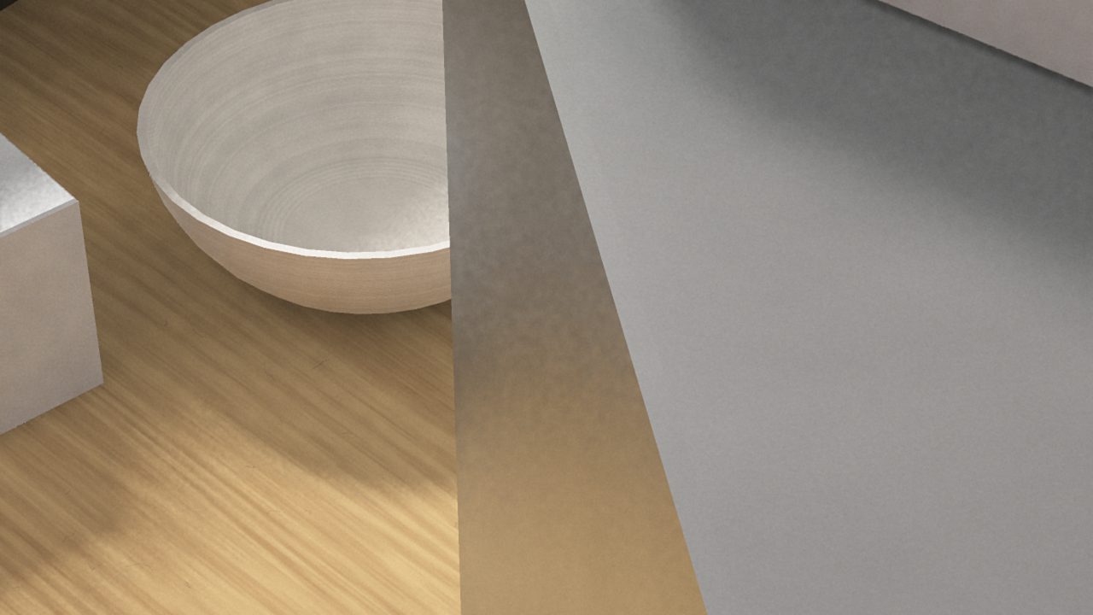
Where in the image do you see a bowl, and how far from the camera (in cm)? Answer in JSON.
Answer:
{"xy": [311, 150], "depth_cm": 96.1}

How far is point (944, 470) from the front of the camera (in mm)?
384

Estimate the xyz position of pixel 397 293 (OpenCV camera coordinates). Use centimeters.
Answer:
(-4.6, -0.4, 86.6)

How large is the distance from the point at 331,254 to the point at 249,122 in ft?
0.392

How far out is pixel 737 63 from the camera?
0.458m

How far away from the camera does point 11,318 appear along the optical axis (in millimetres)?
843

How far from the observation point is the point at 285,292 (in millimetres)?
874

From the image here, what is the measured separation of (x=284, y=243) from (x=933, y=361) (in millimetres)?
550

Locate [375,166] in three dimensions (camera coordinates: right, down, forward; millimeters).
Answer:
(-59, -48, 962)

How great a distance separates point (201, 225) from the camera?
0.863 meters

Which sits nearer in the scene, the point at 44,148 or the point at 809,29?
the point at 809,29

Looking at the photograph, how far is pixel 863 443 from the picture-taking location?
388mm

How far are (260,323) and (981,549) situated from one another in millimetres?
555

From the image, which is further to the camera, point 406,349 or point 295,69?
point 295,69

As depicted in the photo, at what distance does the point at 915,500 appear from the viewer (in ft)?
1.246

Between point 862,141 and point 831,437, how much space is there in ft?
0.227

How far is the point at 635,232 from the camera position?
424 millimetres

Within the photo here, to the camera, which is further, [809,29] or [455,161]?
[455,161]
